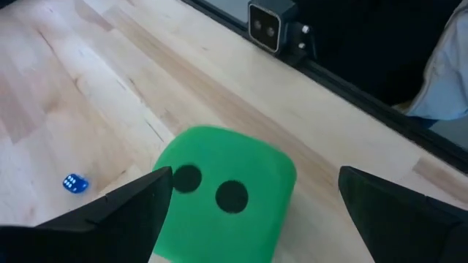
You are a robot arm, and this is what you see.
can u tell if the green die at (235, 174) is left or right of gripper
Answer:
left
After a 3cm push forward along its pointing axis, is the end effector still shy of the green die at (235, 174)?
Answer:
no
